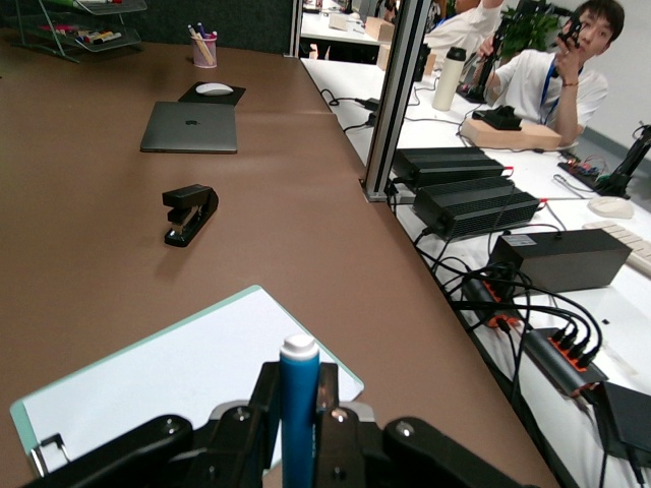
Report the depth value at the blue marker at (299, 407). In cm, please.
Approximately 14.6 centimeters.
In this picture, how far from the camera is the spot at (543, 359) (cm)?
About 53.3 centimeters.
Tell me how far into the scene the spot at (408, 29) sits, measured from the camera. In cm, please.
Depth: 65.3 centimeters.
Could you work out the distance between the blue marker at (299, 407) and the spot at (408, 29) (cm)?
About 67.5 centimeters apart.
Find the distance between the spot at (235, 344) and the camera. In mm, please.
Around 494 millimeters.
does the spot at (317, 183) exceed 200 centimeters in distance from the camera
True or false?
false
